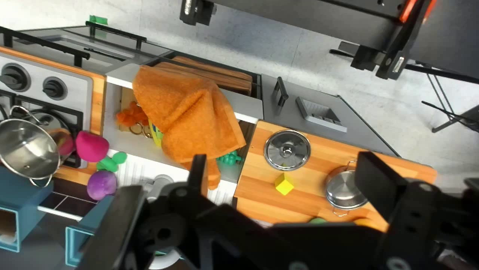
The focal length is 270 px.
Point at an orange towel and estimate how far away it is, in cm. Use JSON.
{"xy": [183, 102], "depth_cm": 55.3}
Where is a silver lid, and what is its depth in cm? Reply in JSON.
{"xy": [286, 146], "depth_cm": 58.3}
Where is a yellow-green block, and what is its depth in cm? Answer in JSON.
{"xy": [283, 185], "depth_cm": 59.7}
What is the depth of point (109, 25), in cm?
110.2
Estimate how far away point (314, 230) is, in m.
0.089
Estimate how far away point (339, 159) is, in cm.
58.5
